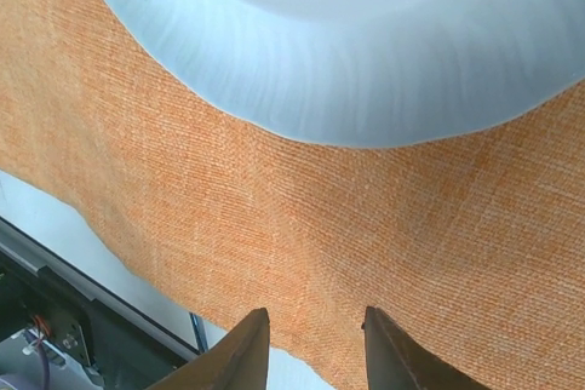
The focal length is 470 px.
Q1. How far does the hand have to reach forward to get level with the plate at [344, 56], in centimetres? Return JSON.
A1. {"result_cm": 4.0}

